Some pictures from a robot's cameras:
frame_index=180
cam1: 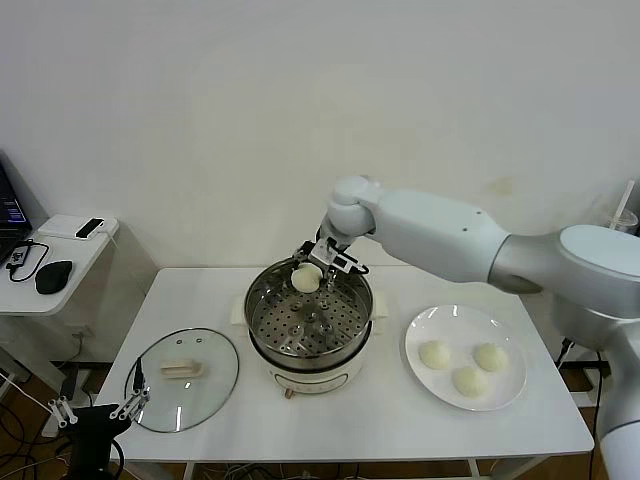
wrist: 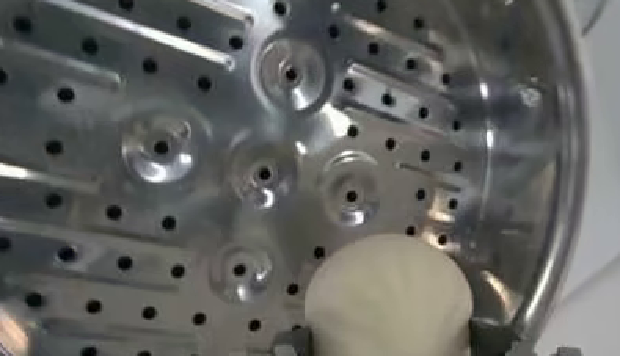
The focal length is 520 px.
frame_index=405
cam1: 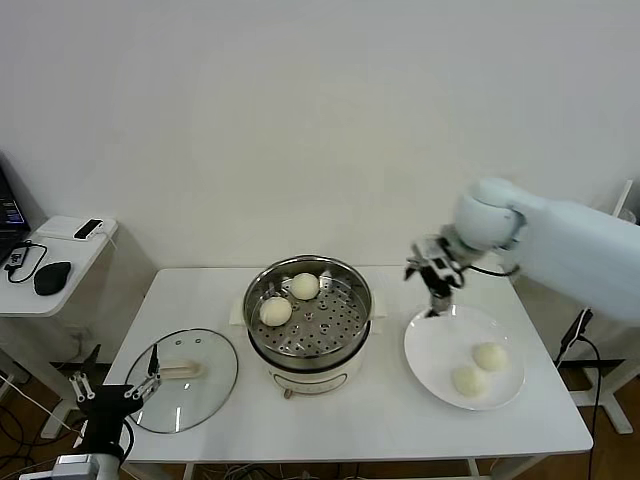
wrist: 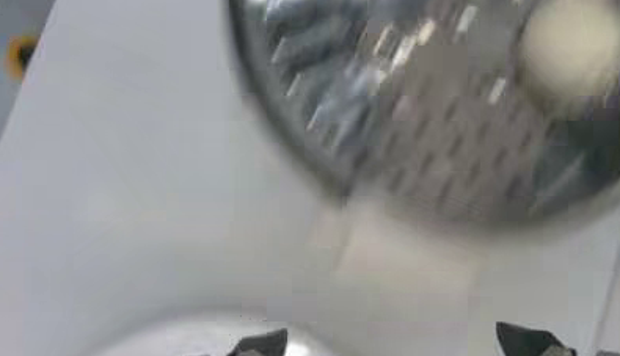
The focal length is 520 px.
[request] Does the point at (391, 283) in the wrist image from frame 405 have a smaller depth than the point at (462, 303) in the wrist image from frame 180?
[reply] No
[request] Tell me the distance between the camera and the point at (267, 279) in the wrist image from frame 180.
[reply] 27.3 cm
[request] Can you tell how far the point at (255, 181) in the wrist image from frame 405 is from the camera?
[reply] 46.3 cm
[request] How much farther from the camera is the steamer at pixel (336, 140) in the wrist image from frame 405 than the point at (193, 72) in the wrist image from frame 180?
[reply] 7.2 cm
